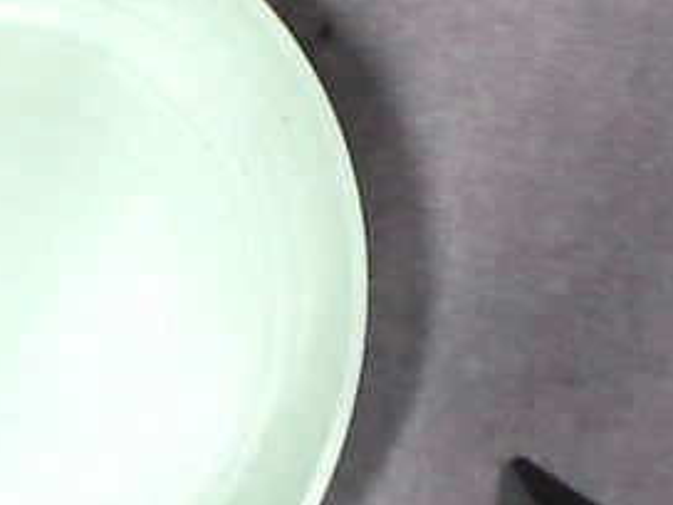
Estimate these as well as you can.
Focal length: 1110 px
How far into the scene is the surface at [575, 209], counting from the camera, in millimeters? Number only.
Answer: 253
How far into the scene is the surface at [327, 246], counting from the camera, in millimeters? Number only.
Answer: 239
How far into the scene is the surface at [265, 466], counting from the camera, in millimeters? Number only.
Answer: 238
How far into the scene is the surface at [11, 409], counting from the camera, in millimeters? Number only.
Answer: 255
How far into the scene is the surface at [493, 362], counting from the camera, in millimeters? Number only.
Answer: 248
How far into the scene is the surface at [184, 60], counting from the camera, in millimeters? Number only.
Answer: 262
